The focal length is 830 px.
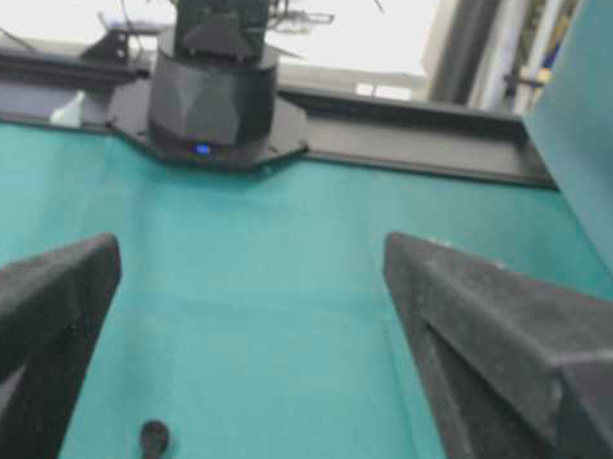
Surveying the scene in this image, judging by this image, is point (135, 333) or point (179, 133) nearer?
point (135, 333)

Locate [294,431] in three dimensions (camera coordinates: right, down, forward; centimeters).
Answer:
(-0.7, 12.4, 50.8)

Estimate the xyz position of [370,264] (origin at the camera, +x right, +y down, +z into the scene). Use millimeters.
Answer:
(53, 29, 691)

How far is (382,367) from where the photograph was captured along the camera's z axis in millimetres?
579

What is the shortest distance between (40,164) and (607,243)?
518 millimetres

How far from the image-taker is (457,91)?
2889mm

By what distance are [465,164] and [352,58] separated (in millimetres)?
421

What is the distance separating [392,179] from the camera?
2.736ft

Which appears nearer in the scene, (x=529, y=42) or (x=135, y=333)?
(x=135, y=333)

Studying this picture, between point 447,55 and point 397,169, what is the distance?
2099 mm

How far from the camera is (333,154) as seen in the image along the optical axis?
0.840 meters

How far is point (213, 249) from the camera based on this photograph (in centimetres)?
66.4

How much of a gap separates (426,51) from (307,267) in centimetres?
238.0

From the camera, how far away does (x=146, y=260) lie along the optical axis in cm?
63.5

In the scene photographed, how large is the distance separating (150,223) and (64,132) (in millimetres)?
176

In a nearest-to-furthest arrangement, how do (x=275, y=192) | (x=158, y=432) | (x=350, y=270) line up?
(x=158, y=432) → (x=350, y=270) → (x=275, y=192)

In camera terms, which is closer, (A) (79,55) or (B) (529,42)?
(A) (79,55)

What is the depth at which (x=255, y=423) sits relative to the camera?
507 millimetres

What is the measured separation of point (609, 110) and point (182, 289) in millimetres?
464

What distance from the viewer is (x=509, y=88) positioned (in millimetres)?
2901

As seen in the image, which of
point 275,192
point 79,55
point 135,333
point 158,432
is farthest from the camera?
point 79,55

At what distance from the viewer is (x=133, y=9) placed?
1278mm

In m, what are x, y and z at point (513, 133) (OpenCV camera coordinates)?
(0.246, -0.114, 1.001)
